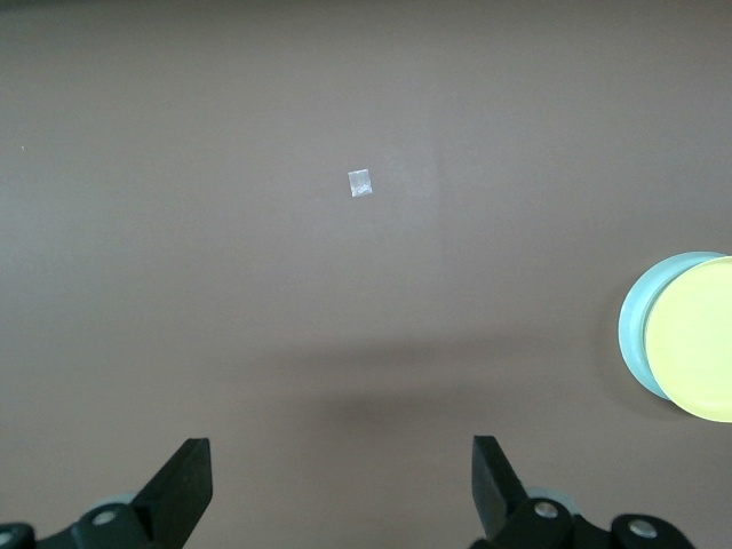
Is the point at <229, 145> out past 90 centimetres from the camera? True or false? False.
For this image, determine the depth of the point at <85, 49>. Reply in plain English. From where the picture was taken, the point at <85, 49> is about 52.8 centimetres away.
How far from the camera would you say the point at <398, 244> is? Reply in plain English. The camera's distance to the point at <398, 244> comes out to 52.7 centimetres.
